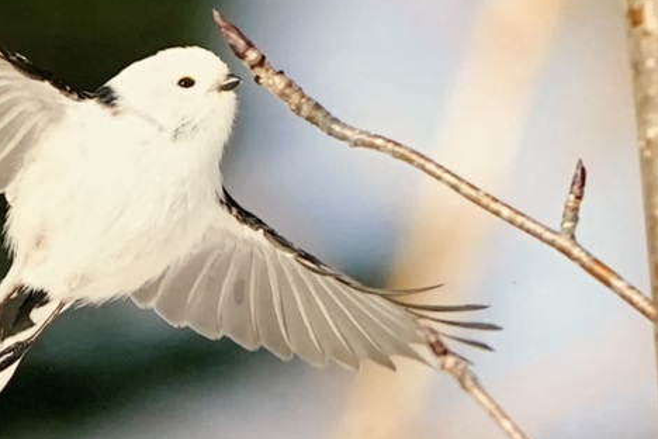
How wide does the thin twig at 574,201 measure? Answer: roughly 3 millimetres
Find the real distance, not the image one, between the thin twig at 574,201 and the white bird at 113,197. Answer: roughly 95 millimetres
